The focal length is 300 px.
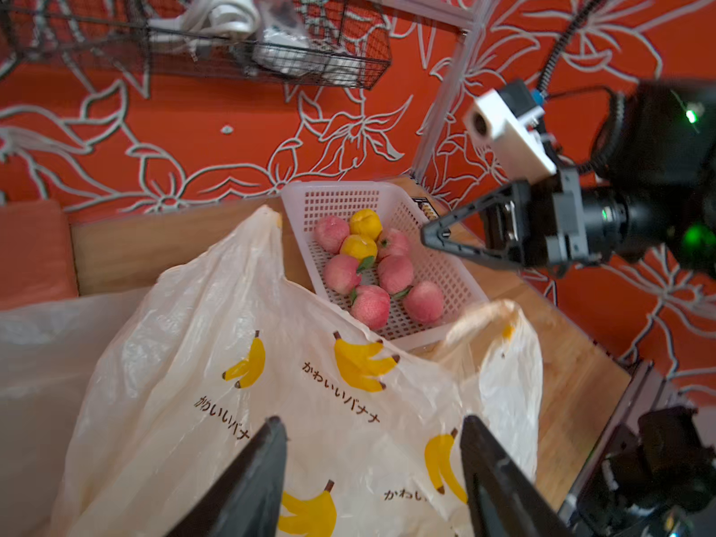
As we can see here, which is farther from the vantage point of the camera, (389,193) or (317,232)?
(389,193)

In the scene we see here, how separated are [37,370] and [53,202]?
0.736ft

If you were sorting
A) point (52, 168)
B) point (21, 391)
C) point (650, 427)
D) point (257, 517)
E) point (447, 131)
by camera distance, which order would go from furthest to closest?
point (447, 131) → point (52, 168) → point (650, 427) → point (21, 391) → point (257, 517)

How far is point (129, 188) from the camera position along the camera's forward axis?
1.709 ft

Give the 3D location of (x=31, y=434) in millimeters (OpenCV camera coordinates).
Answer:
(-329, 157, 325)

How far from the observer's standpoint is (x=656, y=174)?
0.19m

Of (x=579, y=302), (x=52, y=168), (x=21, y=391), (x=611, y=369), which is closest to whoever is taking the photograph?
(x=21, y=391)

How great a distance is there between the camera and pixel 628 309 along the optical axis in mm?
625

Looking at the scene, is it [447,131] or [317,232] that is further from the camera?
[447,131]

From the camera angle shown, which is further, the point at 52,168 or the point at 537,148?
the point at 52,168

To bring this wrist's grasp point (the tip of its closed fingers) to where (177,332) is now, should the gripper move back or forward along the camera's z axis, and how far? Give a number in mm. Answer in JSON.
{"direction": "forward", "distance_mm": 110}

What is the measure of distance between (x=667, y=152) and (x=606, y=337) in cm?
65.2

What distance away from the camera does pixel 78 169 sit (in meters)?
0.47

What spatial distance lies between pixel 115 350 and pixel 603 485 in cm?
59.5

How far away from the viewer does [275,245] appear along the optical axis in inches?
9.45

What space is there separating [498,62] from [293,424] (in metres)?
0.86

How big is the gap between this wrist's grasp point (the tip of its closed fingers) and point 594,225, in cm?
20.7

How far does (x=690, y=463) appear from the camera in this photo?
34.5 cm

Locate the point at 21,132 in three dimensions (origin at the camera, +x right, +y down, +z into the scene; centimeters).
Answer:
(-43.4, -16.5, 40.4)

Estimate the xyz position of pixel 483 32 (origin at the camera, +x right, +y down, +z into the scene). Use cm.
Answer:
(31.4, -55.2, 72.2)

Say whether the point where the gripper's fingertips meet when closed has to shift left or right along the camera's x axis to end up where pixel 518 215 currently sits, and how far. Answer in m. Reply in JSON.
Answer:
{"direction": "right", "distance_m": 0.119}

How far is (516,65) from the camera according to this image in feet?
2.25

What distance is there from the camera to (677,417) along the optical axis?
0.38m

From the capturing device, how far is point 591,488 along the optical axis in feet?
1.36

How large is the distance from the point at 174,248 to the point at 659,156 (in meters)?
0.60

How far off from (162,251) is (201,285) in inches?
13.88

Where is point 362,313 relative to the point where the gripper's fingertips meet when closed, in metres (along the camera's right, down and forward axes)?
(0.005, 0.016, 0.365)
